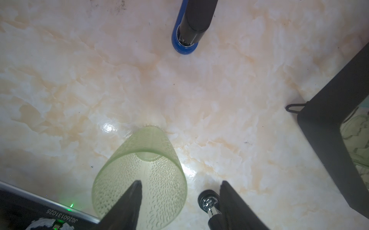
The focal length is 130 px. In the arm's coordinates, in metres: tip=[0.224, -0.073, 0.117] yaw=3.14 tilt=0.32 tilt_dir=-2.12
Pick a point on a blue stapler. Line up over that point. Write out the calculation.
Blue stapler: pixel (187, 30)
Going straight down, the gripper lands at: (166, 135)
Error right in the picture ~ 0.020 m
Error up in the picture ~ 0.121 m
Picture right, in the arm's axes = (cos(yaw), sin(yaw)) = (cos(3.14), sin(3.14)) = (-1.000, 0.002)
Picture up, in the arm's axes = (-sin(yaw), cos(yaw)) = (-0.002, -1.000)
Move = error right * picture right + error up * picture up = 0.020 * (-1.000, 0.002) + 0.121 * (-0.002, -1.000) = (-0.020, -0.121) m
Target = tip + move = (0.224, -0.073) + (-0.020, -0.121) = (0.204, -0.194) m
Distance to move = sqrt((-0.020)**2 + (-0.121)**2) = 0.123 m
Lined up already (within 0.02 m)? 0.123 >= 0.02, so no
